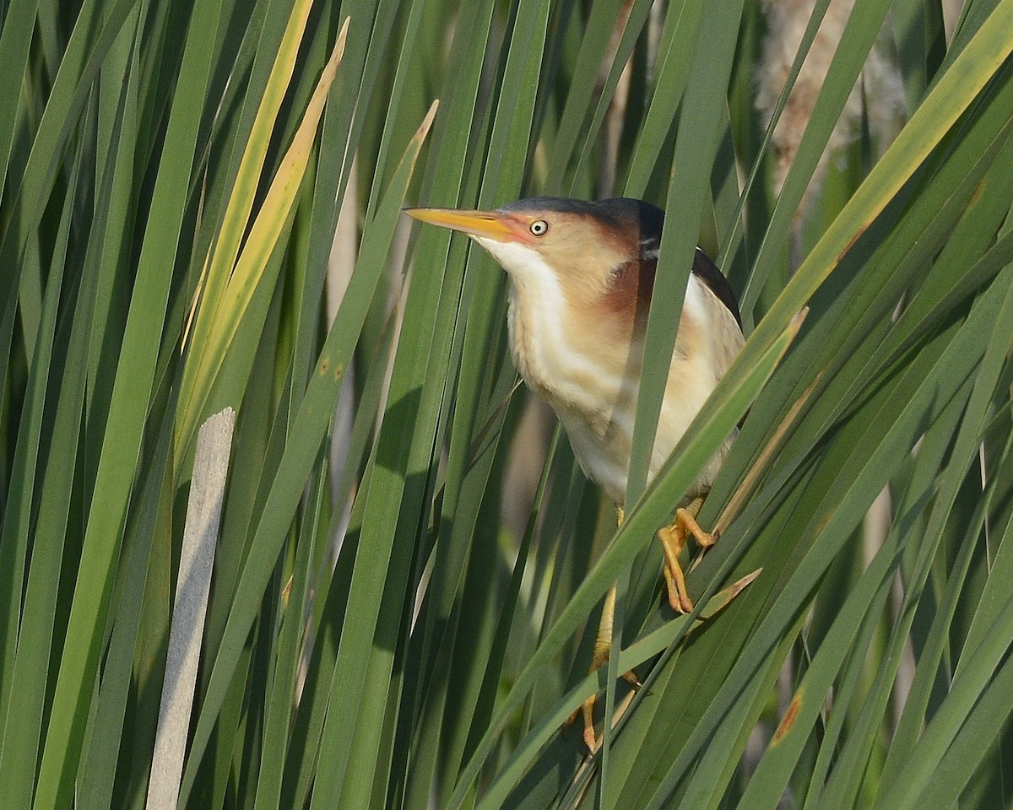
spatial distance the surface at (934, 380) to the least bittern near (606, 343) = 10 inches
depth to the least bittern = 31 inches
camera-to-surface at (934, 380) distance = 22 inches
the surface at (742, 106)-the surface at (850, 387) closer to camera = the surface at (850, 387)
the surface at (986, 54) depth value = 21 inches
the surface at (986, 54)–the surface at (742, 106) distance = 10 inches
